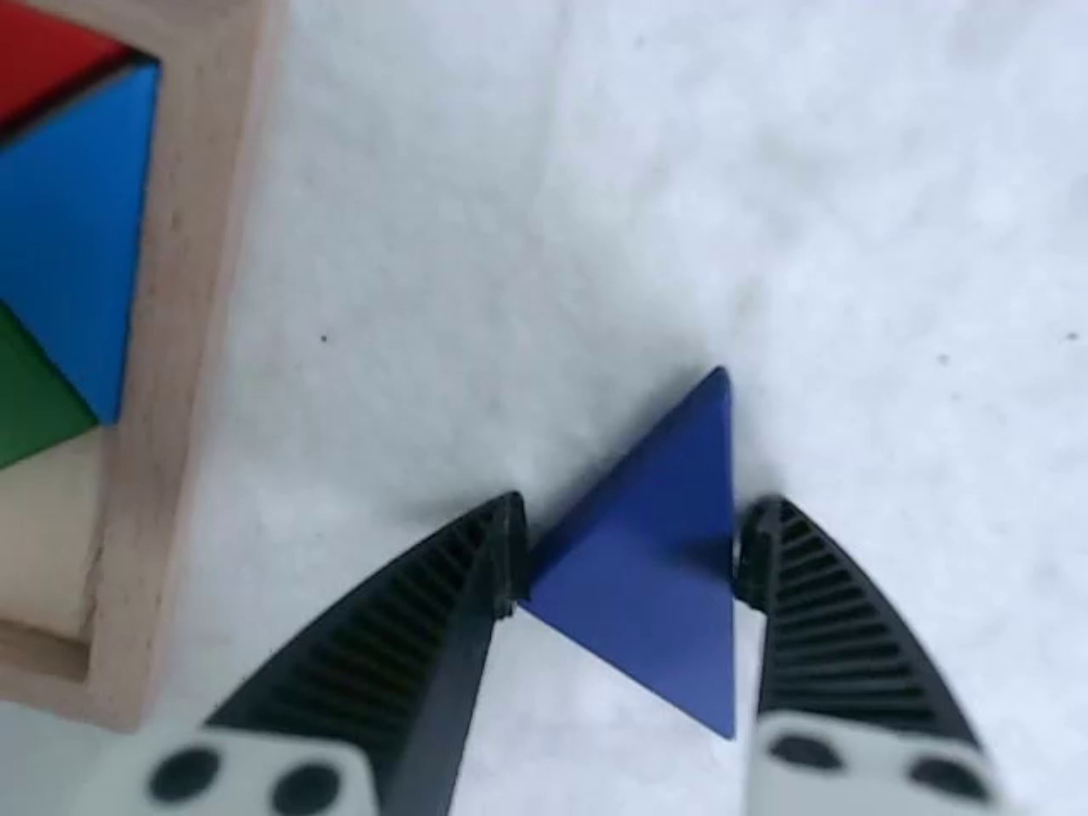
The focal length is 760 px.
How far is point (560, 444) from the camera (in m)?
0.110
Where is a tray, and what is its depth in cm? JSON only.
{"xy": [189, 425], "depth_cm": 10.2}
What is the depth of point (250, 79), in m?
0.082
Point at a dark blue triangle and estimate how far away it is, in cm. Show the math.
Location: (655, 587)
Edges: (532, 553), (731, 553)
Size in the image = 731 - 532 = 199 px
Real size: about 3.0 cm
Depth = focal length * real size / size in the image = 760 * 3.0 / 199 = 11.5 cm
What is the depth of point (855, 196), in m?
0.093
